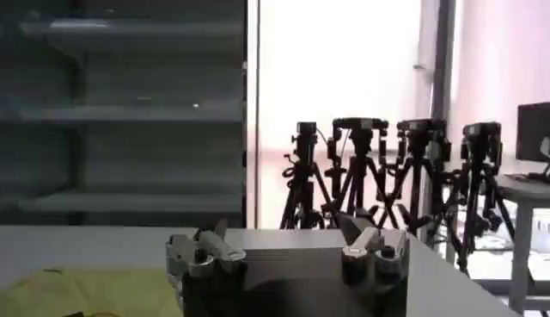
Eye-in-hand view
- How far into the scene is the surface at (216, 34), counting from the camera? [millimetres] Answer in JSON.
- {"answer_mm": 1135}
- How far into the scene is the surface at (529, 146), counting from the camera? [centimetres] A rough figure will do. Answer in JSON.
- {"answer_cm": 157}
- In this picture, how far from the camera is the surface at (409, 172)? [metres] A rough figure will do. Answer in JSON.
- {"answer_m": 1.39}
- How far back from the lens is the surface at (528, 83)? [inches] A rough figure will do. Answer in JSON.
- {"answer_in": 66}
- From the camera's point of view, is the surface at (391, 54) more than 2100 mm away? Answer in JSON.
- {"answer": false}
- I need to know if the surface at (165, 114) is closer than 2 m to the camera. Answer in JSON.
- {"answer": true}
